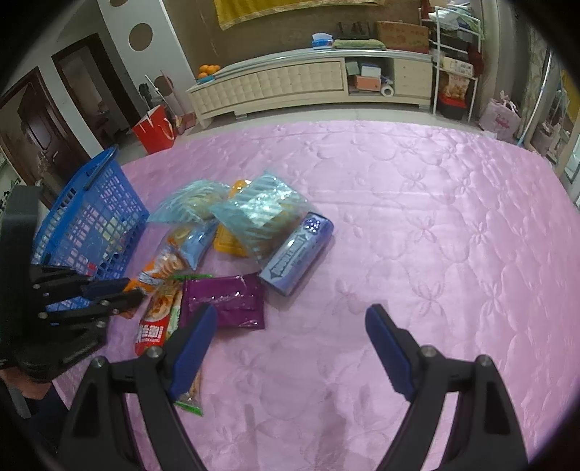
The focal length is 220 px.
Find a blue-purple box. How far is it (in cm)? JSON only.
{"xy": [297, 254], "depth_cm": 18.5}
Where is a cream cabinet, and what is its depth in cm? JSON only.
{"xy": [290, 83], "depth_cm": 116.2}
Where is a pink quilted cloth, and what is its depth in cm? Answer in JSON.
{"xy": [435, 236], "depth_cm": 18.3}
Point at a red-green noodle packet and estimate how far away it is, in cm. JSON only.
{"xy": [156, 326], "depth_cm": 17.8}
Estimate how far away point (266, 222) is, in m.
0.190
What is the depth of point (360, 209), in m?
0.220
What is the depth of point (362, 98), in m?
1.162
